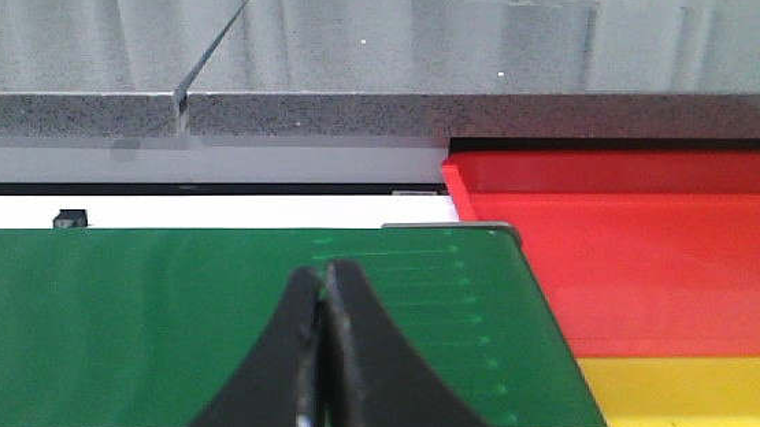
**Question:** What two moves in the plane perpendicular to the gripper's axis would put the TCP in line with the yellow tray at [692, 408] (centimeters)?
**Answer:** The gripper should go 18.6 cm right and 18.1 cm down.

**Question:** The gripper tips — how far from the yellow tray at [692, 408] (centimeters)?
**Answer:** Around 31.5 cm to the yellow tray at [692, 408].

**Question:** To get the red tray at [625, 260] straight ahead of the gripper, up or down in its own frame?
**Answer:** In the tool frame, the vertical direction toward the red tray at [625, 260] is down.

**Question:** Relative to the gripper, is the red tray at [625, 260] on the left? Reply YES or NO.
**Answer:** NO.

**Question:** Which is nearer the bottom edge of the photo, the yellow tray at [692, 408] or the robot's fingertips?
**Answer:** The yellow tray at [692, 408] is closer to the bottom edge than the robot's fingertips.

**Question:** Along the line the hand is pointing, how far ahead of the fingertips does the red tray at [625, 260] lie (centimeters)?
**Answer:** That'd be 32.5 cm.

